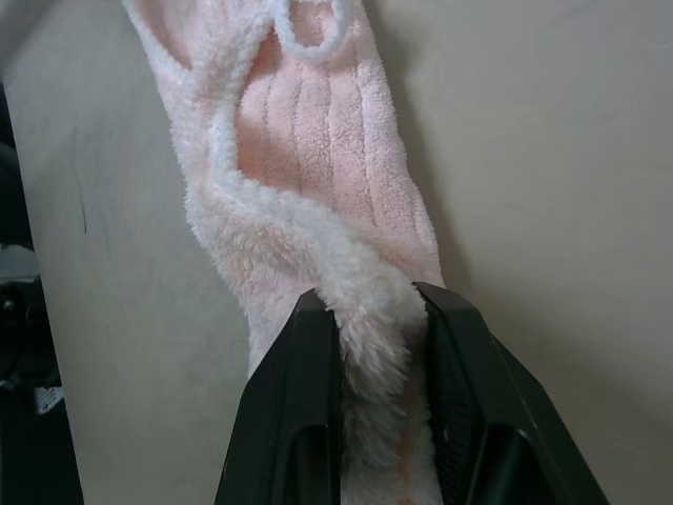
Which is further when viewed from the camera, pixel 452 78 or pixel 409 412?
pixel 452 78

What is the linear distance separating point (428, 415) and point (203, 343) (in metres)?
0.115

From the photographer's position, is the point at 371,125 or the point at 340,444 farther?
the point at 371,125

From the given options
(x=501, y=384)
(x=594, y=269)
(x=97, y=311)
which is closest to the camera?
(x=501, y=384)

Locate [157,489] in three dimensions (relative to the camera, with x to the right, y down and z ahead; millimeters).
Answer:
(-72, 99, 172)

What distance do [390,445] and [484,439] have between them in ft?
0.064

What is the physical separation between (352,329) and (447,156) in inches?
2.88

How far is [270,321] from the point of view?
100mm

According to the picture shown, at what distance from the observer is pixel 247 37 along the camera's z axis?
132mm

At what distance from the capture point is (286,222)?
93 millimetres

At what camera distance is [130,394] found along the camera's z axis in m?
0.186

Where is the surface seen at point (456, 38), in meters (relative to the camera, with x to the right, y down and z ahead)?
(0.039, -0.067, 0.128)

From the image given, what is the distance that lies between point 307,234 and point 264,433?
0.041 m

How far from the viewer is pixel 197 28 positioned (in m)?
0.165

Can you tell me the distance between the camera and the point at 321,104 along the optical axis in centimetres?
12.2

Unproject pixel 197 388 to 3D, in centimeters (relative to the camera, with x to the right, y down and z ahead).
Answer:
(-5.4, 5.5, 16.6)

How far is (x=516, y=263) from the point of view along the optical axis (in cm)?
11.0

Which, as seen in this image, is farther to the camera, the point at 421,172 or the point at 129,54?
the point at 129,54

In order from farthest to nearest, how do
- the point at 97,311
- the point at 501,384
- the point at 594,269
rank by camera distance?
the point at 97,311 > the point at 594,269 > the point at 501,384

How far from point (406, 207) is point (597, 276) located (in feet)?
0.164

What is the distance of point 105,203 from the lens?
214mm

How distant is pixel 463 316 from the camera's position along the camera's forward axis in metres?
0.071

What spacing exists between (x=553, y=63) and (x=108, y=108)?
21.6 centimetres
